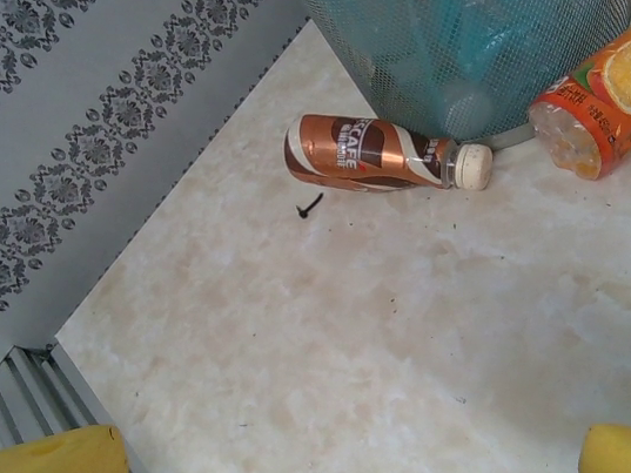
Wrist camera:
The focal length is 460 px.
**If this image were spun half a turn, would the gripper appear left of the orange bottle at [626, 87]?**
no

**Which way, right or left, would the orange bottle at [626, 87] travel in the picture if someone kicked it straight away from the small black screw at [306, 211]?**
right

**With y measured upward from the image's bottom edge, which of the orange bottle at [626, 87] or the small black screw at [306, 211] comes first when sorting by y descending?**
the orange bottle

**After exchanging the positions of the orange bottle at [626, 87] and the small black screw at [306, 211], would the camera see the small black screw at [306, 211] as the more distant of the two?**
no

